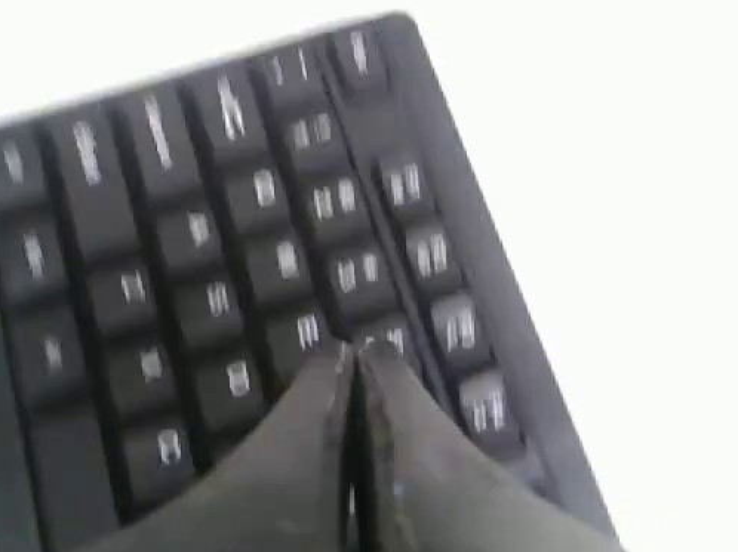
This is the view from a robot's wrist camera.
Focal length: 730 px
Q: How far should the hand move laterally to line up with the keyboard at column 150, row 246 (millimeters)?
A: 49 mm to the left
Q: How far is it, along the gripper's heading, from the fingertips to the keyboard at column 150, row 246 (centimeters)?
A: Around 6.8 cm
